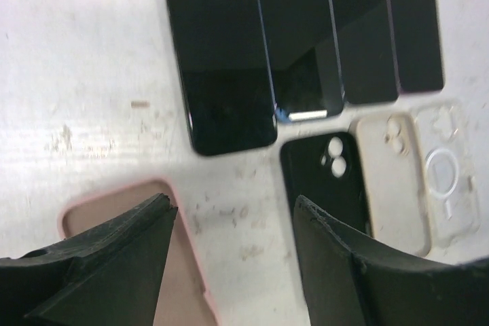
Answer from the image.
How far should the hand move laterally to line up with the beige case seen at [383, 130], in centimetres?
right 14.3
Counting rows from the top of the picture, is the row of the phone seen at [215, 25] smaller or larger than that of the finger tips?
smaller
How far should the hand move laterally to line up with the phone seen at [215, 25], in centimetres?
left 1.6
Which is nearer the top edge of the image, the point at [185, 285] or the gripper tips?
the gripper tips
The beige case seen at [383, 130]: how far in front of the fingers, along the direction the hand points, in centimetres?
12.9
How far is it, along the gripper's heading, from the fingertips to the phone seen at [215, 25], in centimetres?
14.1
